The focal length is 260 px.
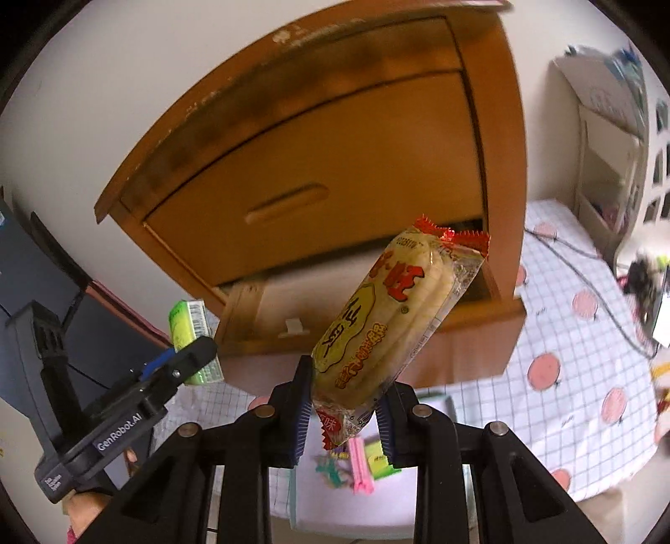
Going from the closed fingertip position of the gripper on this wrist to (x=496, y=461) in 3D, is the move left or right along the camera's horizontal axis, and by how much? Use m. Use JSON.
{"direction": "right", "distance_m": 0.045}

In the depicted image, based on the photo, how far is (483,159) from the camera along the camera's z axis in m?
0.189

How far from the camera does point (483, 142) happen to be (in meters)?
0.175

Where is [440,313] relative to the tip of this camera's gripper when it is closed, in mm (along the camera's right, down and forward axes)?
(39, -26, -37)

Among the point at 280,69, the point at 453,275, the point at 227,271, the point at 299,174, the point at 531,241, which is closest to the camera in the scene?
the point at 453,275

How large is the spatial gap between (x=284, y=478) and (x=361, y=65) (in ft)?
2.049

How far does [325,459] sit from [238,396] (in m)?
0.284

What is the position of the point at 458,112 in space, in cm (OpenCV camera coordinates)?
(10.7, -14.9, 16.6)

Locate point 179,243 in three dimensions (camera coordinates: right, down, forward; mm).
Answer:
(-225, -61, 319)

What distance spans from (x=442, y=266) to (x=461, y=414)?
0.388m

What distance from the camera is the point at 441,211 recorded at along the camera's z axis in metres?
0.246

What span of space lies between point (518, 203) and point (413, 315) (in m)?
0.217

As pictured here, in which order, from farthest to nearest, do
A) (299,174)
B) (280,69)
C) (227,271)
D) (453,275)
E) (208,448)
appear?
(227,271), (299,174), (280,69), (453,275), (208,448)

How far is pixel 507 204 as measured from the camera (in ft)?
0.696

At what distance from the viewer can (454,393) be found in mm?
387

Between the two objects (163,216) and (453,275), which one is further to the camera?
(163,216)

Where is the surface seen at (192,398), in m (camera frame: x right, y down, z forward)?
(-0.423, 0.334, 0.627)

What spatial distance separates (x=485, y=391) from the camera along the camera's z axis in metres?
0.362

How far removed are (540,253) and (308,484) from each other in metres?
0.687

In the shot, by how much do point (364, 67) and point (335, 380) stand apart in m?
0.219

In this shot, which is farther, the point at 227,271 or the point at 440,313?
the point at 227,271

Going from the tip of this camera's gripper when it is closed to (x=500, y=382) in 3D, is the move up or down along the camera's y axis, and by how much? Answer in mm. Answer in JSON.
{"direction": "down", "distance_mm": 132}

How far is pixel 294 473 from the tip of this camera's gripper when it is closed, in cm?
43.3

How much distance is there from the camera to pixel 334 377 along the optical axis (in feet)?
0.328

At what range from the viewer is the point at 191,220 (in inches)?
11.25

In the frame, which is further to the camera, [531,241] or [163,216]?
[531,241]

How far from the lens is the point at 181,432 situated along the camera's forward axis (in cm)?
6.3
